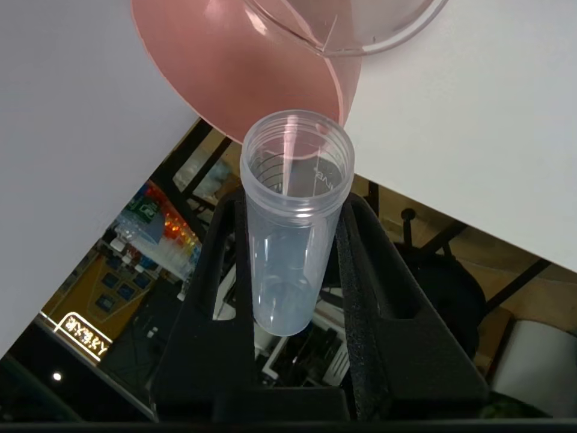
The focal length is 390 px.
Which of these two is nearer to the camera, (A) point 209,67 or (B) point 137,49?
(A) point 209,67

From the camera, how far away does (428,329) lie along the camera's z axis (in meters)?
0.077

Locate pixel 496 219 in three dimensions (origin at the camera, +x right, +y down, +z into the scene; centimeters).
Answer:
(17.6, 0.3, 34.1)

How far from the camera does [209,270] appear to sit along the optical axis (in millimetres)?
94

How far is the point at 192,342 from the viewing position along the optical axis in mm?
74

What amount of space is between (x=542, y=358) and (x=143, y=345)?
366.7cm

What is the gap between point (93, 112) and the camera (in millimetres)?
320

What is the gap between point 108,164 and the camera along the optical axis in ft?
1.189

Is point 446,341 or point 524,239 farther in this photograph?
point 524,239

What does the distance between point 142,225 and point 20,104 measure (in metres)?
0.758

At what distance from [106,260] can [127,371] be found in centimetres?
149.3

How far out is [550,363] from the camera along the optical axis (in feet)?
6.731

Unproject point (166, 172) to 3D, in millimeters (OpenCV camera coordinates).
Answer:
(-314, -112, 972)

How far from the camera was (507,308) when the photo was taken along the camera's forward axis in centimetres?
221.3

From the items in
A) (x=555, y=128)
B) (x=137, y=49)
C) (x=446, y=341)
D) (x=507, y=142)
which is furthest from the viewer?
(x=137, y=49)

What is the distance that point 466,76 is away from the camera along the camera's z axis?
0.786 ft

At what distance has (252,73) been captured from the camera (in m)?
0.295

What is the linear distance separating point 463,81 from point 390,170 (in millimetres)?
124

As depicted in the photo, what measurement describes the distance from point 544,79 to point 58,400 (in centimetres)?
481.4

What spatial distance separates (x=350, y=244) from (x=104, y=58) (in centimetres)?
29.6

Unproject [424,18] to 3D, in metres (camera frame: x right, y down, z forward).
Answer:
(0.077, -0.112, 0.223)

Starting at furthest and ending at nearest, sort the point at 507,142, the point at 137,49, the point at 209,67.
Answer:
the point at 137,49 → the point at 209,67 → the point at 507,142

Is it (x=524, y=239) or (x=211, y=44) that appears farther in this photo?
(x=524, y=239)
